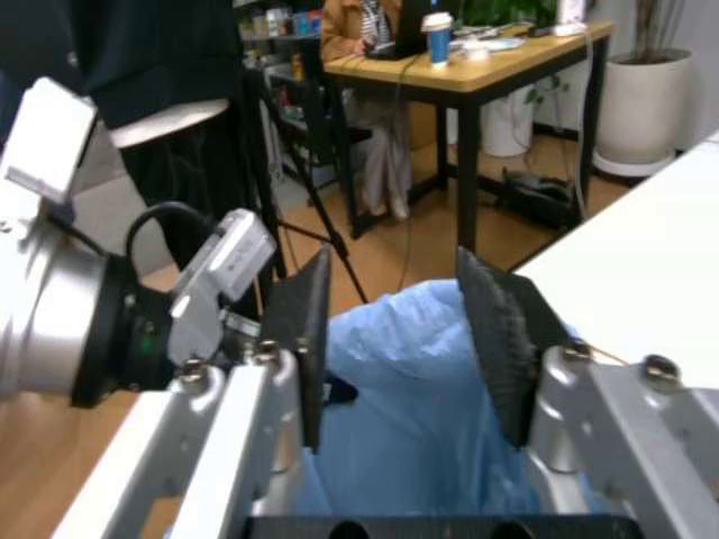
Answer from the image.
The scene depth at the point at [429, 226] is two hundred thirteen centimetres.
The point at [447, 243] sits one hundred ninety-nine centimetres from the camera.
Measured from the camera, the point at [329, 88] is one hundred eighty-two centimetres away.
The range from the camera to the point at [692, 33] is one hundred ninety-eight centimetres.
Ranking the point at [626, 291] and the point at [136, 40] by depth, the farther comes out as the point at [136, 40].
